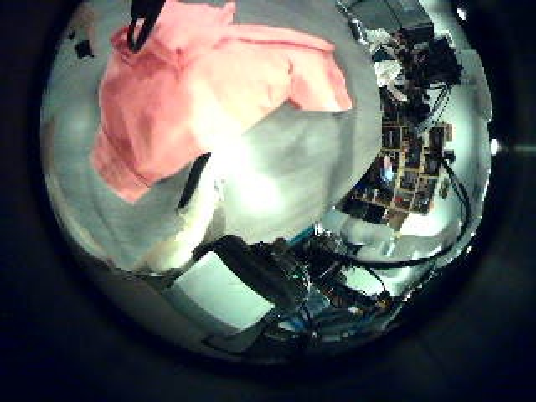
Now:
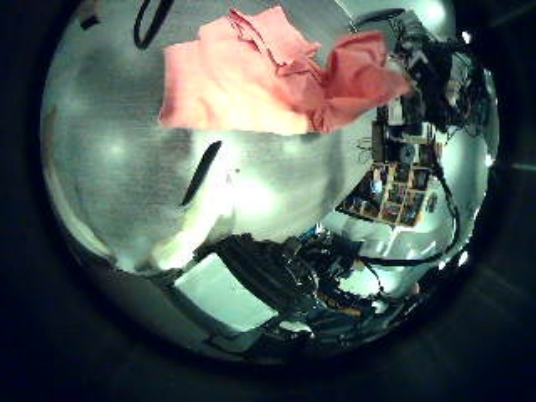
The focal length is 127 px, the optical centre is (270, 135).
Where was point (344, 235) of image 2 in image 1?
[342, 237]
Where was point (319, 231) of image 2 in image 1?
[318, 231]
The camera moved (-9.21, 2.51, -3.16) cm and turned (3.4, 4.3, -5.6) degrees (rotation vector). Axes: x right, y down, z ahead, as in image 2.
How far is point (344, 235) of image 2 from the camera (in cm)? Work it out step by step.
Same point in image 1: (342, 237)
Lens distortion: too large to triangulate
Estimated depth ≈ 37.7 cm
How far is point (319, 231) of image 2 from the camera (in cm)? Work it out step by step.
Same point in image 1: (318, 231)
Lens distortion: too large to triangulate
Estimated depth ≈ 48.1 cm
